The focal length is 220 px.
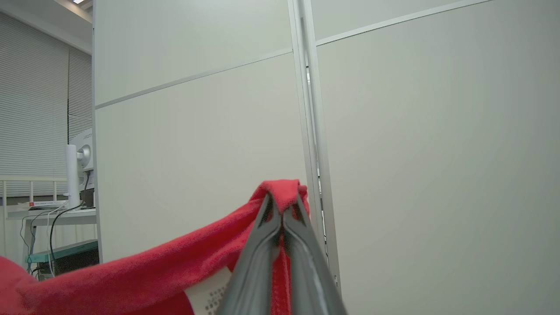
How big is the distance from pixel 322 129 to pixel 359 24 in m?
0.34

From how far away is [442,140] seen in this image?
57.4 centimetres

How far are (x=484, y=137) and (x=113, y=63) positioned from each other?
4.639 feet

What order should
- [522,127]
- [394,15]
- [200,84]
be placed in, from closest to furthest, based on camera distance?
[522,127] < [394,15] < [200,84]

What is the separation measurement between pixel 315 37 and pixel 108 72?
37.07 inches

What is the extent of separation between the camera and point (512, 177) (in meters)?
0.52

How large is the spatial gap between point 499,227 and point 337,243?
15.96 inches

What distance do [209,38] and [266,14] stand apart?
0.23 meters

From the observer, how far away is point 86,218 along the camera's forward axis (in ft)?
3.62

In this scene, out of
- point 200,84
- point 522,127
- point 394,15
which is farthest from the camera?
point 200,84

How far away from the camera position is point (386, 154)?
61.9 cm

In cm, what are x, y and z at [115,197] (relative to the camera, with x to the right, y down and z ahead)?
(-71.4, 9.8, 93.1)

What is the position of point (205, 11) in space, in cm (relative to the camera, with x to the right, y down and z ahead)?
(-28.4, -63.2, 82.0)

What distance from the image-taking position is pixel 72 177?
117.6 centimetres

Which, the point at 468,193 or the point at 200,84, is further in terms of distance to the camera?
the point at 200,84

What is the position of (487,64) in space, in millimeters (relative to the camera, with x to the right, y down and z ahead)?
(552, -293, 546)

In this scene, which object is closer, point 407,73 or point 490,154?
point 490,154

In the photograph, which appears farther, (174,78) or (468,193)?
(174,78)

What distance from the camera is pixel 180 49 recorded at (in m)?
0.85

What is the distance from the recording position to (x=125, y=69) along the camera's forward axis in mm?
938

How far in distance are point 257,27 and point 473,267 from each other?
976 millimetres

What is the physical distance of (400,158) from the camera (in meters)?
0.61

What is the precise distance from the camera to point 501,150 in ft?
1.73
